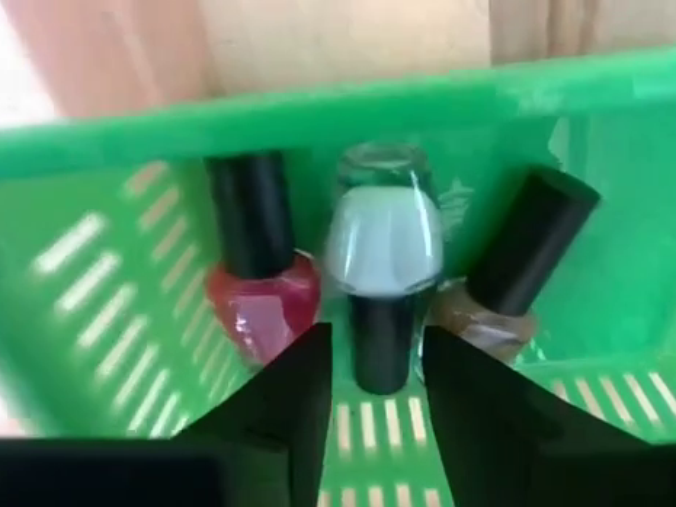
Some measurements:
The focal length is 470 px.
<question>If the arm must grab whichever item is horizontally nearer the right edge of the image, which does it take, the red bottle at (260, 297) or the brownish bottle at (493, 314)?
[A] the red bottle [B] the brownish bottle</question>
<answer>B</answer>
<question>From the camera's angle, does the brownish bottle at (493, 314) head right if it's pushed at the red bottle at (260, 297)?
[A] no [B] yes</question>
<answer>A</answer>
